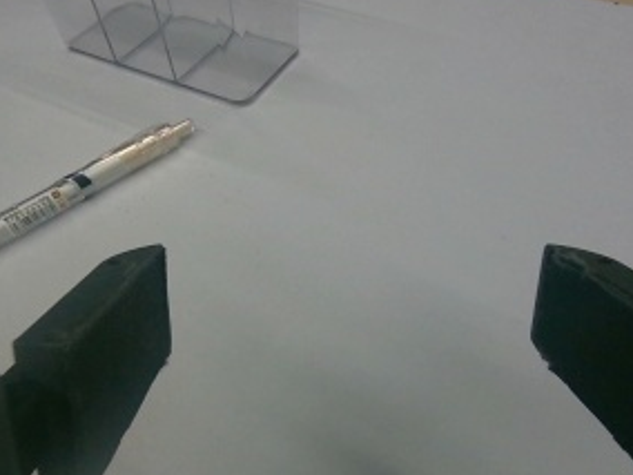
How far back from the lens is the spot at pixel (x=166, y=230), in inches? 7.7in
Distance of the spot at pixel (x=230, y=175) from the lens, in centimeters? 21.5cm
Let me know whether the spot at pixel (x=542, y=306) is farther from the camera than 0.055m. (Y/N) Y
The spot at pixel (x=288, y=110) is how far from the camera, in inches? 9.5in
